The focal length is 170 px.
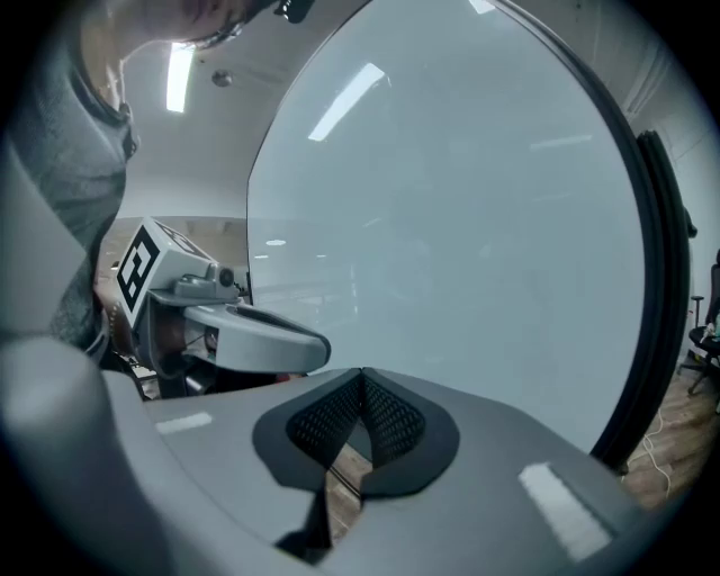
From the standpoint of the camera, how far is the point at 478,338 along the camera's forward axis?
0.400 ft

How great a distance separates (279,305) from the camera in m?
0.481

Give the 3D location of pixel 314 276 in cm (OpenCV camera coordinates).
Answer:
(-8.7, -1.8, 30.6)

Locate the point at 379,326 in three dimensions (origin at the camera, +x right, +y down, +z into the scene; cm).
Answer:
(2.2, 5.0, 20.4)

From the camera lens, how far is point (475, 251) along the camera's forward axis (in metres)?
0.119

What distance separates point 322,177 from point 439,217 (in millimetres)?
220

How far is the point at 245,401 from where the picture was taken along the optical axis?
0.054m

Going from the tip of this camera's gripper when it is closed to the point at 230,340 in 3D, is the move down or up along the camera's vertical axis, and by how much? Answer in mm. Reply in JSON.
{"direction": "up", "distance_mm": 20}

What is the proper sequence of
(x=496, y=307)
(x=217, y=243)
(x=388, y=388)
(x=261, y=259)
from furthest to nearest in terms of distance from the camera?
(x=217, y=243) > (x=261, y=259) > (x=496, y=307) > (x=388, y=388)

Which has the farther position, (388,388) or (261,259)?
(261,259)

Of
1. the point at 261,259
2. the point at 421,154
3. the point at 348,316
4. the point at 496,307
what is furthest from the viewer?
the point at 261,259

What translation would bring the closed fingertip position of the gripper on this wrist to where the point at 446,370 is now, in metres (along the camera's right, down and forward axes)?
(0.089, 0.029, 0.038)

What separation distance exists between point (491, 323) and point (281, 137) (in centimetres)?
64.5

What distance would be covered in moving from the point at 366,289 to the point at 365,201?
110mm

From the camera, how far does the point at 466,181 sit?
11.3cm

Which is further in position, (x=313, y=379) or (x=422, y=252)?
(x=422, y=252)

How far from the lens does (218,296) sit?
0.395 feet

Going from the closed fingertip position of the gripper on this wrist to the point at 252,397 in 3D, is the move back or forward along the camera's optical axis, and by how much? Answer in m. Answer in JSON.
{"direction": "back", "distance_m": 0.049}

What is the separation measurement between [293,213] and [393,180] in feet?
0.880

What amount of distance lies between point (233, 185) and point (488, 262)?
308.4 cm

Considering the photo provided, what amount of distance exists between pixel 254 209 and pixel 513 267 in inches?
34.38

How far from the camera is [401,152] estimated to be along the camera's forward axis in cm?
15.0

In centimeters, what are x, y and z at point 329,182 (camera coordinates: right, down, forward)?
(-5.2, -16.5, 24.5)

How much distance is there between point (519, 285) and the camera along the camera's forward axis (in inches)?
3.80

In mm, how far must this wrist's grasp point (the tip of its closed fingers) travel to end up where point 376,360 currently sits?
119

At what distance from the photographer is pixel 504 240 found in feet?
0.330
